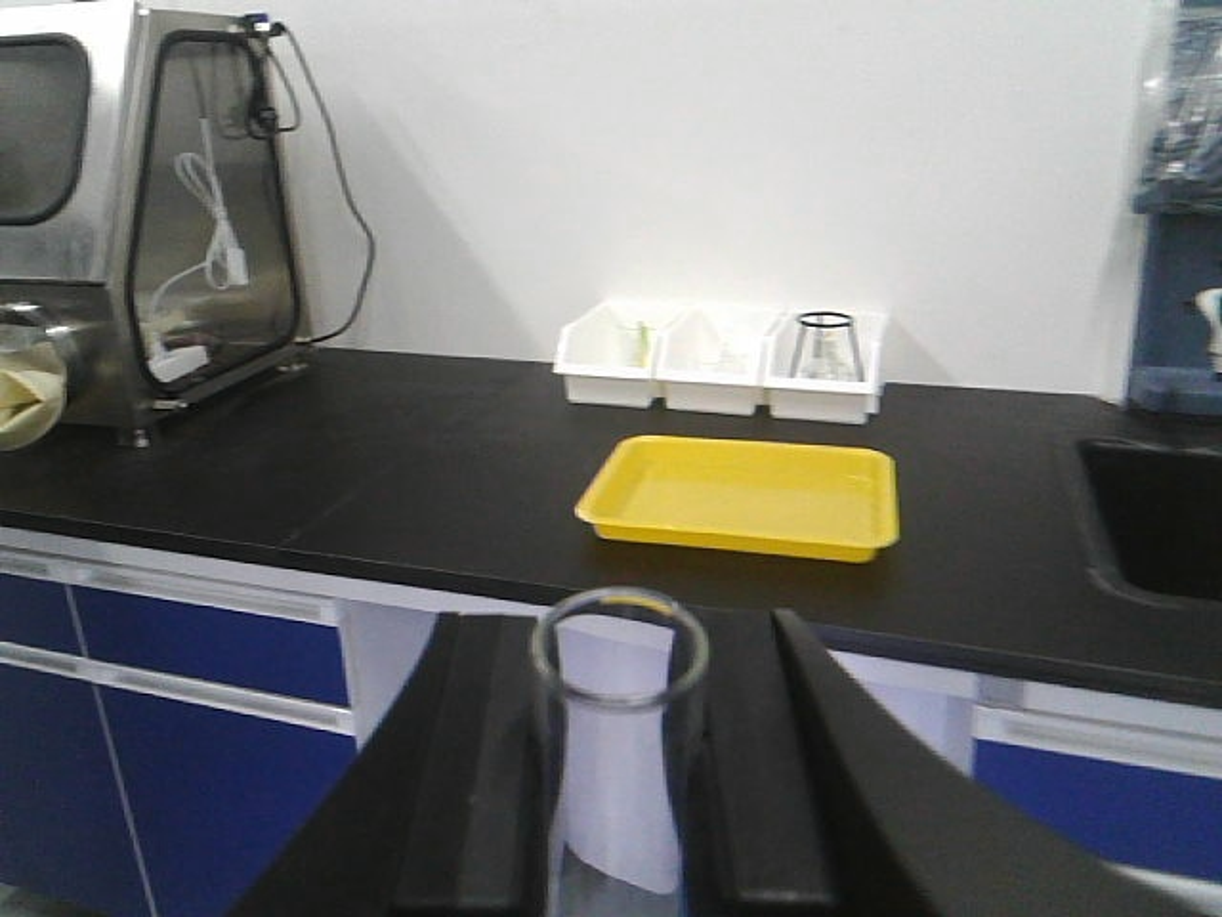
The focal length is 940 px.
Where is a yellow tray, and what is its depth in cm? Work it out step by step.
Location: (732, 495)
Edges: (588, 485), (897, 507)
Apparent size = sqrt((897 - 588)^2 + (507 - 485)^2) = 310 px
True size: about 33.9 cm
Distance = focal length * true size / apparent size = 940 * 33.9 / 310 = 102.8 cm
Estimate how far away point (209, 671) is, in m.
1.162
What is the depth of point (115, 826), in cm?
133.0
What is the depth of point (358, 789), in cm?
8.6
